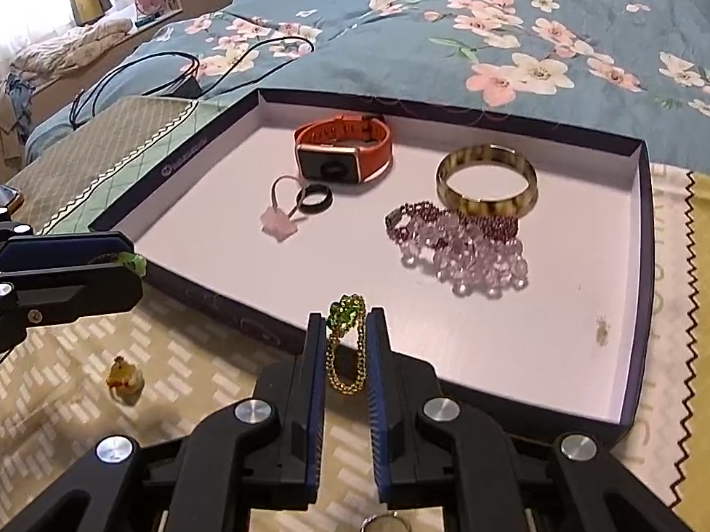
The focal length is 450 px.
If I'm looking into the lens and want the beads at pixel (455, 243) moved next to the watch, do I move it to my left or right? right
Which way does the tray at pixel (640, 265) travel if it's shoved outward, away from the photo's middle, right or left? right
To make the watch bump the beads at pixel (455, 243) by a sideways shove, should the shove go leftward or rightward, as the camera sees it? rightward
